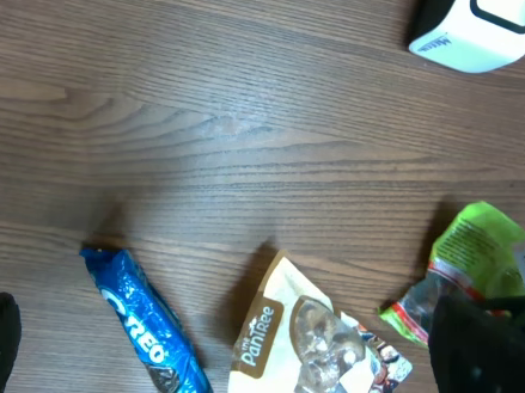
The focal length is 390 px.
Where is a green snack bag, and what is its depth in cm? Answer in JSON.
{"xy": [471, 266], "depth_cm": 39.1}
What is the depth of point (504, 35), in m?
0.33
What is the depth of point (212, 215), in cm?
37.1
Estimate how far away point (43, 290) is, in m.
0.35
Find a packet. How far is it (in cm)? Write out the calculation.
Position in the image: (144, 313)
Endpoints: (126, 332), (169, 308)
Size in the image = √((169 − 126)² + (332 − 308)²) = 49 px
True size ≈ 4.1 cm
Depth = focal length × true size / size in the image = 390 × 4.1 / 49 = 32.6 cm
